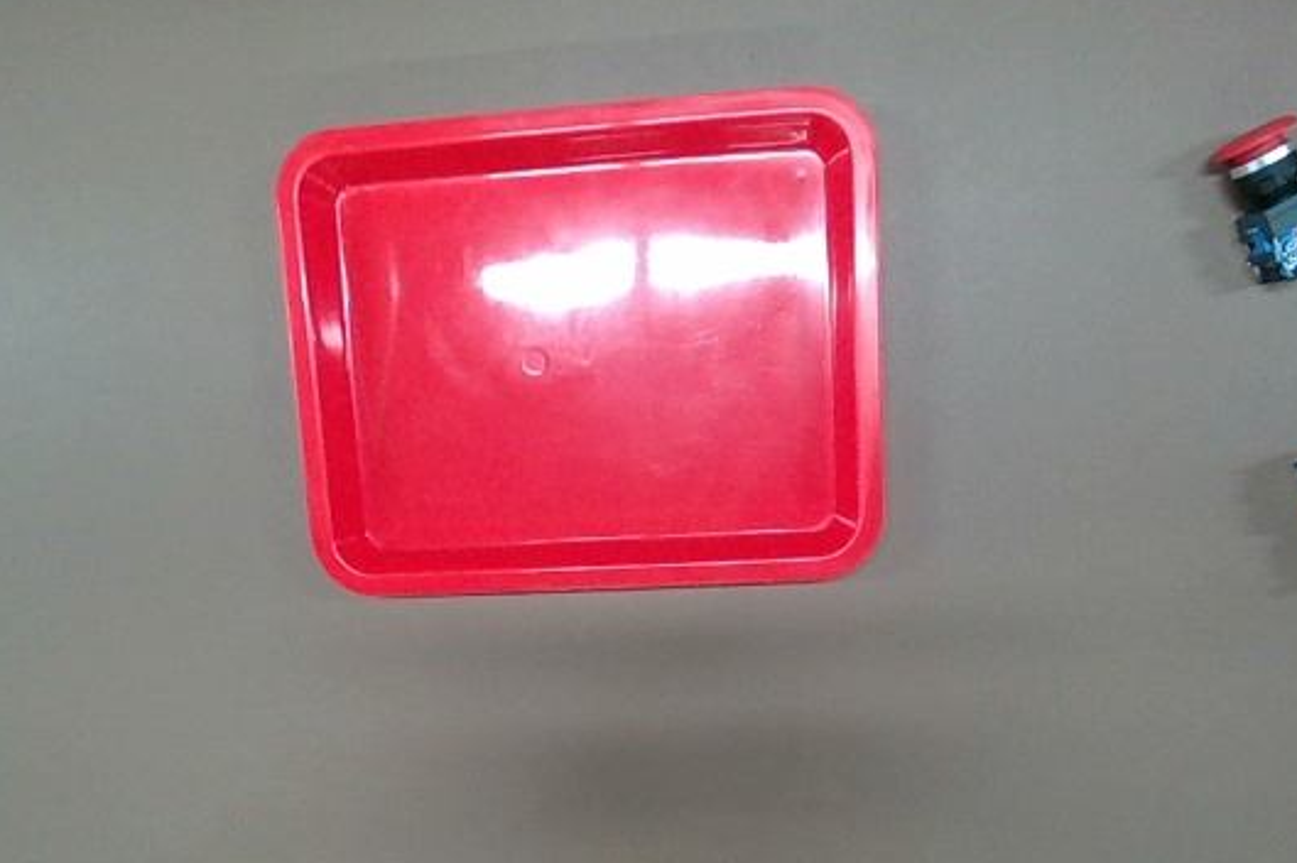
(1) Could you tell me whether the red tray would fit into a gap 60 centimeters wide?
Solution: Yes
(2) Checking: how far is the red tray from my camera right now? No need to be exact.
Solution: I'd say 55 centimeters.
